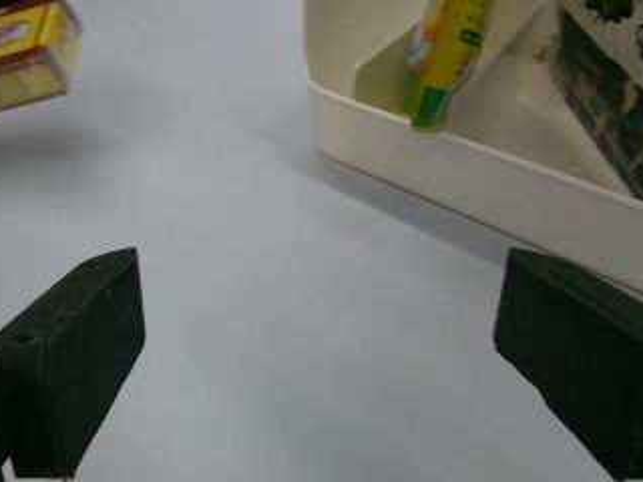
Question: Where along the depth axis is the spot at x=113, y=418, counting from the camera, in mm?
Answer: Around 160 mm.

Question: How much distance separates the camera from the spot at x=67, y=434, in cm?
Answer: 6.3 cm from the camera.

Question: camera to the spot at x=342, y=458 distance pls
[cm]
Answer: Around 15.5 cm.

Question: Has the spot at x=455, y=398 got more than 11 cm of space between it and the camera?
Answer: yes

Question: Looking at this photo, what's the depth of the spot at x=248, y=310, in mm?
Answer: 194 mm.

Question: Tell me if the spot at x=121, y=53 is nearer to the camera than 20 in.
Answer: yes

